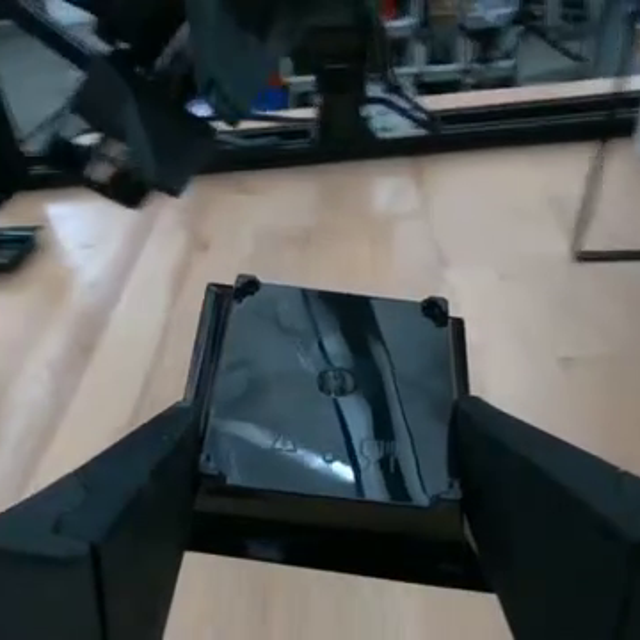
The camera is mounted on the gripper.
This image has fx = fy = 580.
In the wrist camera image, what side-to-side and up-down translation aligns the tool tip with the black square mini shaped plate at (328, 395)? 2 millimeters to the right, then 4 millimeters up
